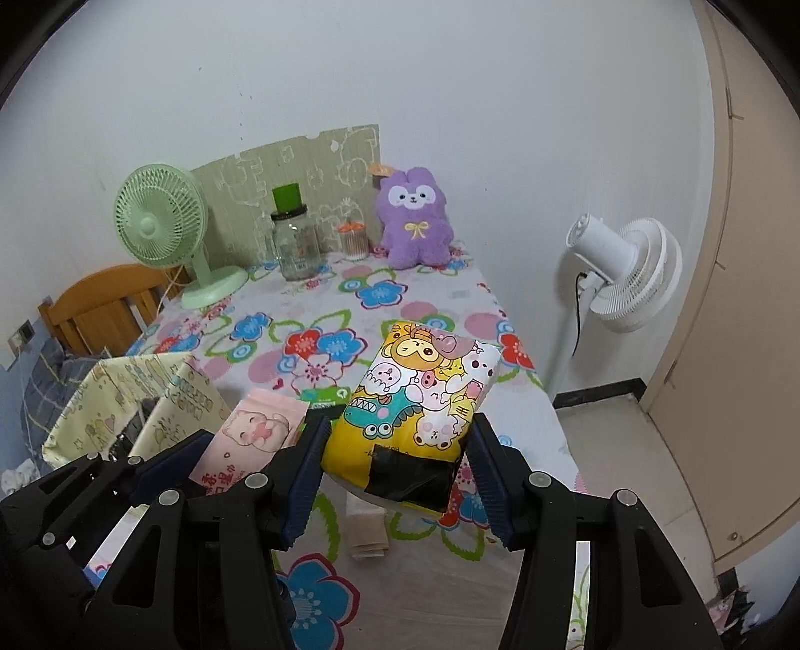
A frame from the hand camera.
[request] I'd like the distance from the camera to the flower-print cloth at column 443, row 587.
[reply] 164 mm
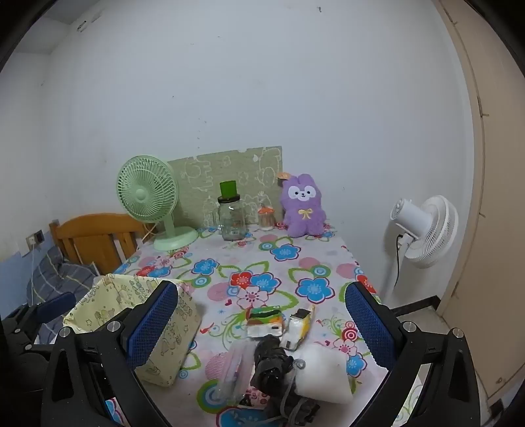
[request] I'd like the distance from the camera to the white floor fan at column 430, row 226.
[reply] 528 mm
